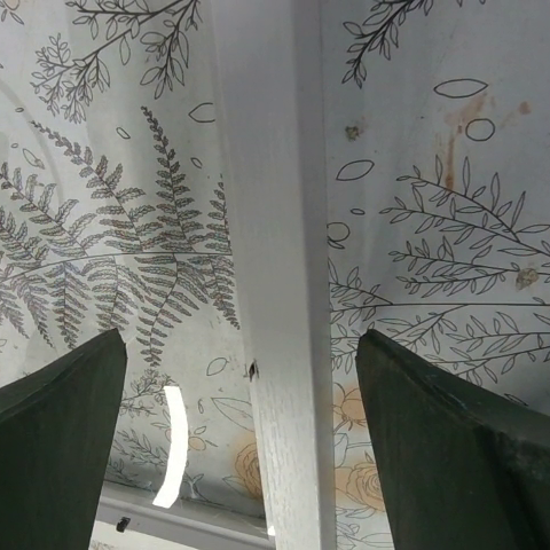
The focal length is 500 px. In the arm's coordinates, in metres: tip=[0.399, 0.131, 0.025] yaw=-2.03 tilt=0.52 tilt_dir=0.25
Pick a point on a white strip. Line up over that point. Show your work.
White strip: pixel (167, 493)
Where the gripper would land: (243, 334)
Offset right in the picture ≈ -0.046 m
Offset up in the picture ≈ -0.112 m
Picture right, in the arm's axes = (cos(yaw), sin(yaw)) = (cos(-2.03), sin(-2.03)) = (-0.443, -0.896)
Picture up, in the arm's axes = (-sin(yaw), cos(yaw)) = (0.896, -0.443)
Move = offset right * picture right + offset up * picture up = -0.046 * (-0.443, -0.896) + (-0.112) * (0.896, -0.443) = (-0.080, 0.091) m
Target = tip + move = (0.399, 0.131) + (-0.080, 0.091) = (0.319, 0.222) m
Length of the move = sqrt((-0.080)^2 + 0.091^2) = 0.121 m
Lined up before moving (within 0.02 m)? 0.121 >= 0.02, so no
